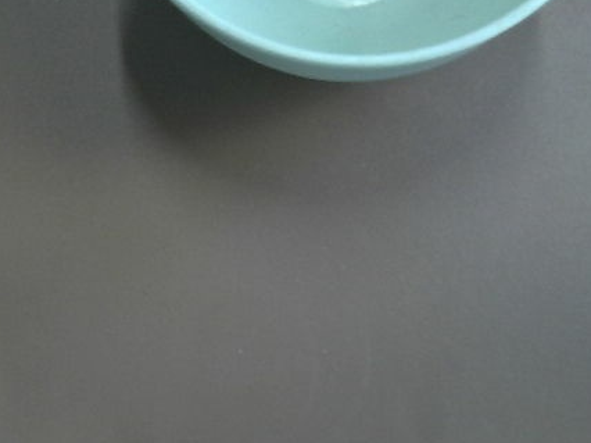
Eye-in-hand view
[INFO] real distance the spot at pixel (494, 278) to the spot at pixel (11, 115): 0.164 meters
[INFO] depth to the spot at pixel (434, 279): 0.202 meters
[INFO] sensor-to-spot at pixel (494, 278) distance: 0.202 meters
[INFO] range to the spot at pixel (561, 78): 0.211 meters
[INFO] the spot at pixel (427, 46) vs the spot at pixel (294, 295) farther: The spot at pixel (294, 295)
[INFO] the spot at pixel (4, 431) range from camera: 0.196 meters
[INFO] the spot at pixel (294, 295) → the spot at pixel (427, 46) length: 0.086 meters
